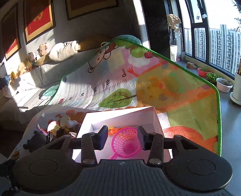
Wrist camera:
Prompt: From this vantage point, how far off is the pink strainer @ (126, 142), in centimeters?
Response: I'd estimate 27.7 cm.

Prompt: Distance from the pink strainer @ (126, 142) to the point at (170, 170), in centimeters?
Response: It comes to 24.1 cm.

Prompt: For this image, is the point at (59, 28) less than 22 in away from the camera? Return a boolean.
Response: false

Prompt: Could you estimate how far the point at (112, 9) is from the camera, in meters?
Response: Maybe 1.036 m.

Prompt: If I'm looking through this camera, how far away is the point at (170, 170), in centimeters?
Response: About 4.6 cm from the camera.

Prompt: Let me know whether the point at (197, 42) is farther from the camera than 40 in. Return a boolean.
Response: true

